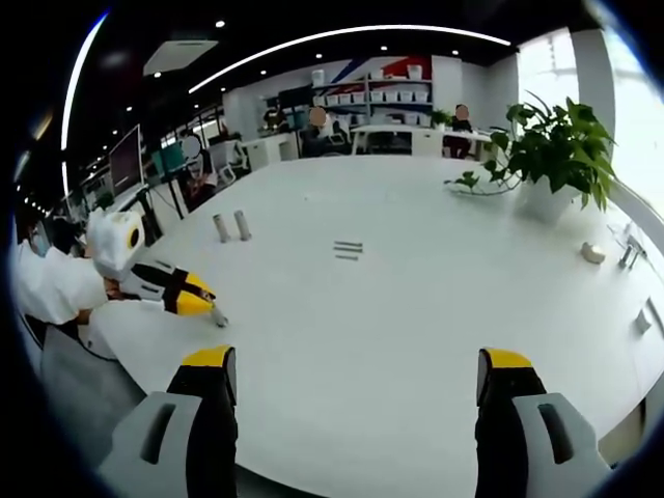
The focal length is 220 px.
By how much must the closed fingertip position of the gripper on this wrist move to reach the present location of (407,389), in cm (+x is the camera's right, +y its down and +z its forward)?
(5.7, 7.3, 5.8)

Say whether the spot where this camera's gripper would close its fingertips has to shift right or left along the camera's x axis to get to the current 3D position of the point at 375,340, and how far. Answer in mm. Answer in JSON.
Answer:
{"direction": "right", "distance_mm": 29}

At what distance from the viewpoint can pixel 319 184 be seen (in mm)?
701

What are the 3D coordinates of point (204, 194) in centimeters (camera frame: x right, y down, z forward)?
(-166.1, -70.4, 214.2)

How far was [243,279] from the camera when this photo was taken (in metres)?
0.34

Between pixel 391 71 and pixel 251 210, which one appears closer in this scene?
pixel 251 210

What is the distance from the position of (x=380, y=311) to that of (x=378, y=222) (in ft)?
0.76

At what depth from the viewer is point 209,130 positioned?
4.39 metres

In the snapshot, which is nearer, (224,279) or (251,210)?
(224,279)

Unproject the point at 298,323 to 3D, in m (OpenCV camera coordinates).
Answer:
(-0.060, 0.087, 0.265)

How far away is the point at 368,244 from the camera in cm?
39.2

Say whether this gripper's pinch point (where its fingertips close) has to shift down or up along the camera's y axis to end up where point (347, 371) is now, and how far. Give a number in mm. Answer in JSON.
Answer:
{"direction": "down", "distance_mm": 61}

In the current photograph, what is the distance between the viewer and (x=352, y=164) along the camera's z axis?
893 mm

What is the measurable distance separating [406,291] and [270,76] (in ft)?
20.83

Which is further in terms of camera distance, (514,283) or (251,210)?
(251,210)

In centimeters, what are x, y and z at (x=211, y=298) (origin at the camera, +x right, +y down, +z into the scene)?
(-17.6, 5.8, 24.5)

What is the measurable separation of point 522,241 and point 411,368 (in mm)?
373

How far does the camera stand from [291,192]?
0.67m

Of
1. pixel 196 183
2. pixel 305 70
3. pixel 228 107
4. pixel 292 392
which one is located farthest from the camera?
pixel 228 107

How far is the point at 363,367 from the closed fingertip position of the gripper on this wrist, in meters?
0.10

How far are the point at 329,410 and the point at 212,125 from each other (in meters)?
6.65

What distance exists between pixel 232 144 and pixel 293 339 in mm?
3571

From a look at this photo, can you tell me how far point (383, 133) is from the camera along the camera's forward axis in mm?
3648

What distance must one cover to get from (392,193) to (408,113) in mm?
4763

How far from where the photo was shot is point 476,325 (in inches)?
9.04

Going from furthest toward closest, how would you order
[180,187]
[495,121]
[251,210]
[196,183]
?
1. [495,121]
2. [196,183]
3. [180,187]
4. [251,210]

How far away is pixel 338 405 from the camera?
0.18m
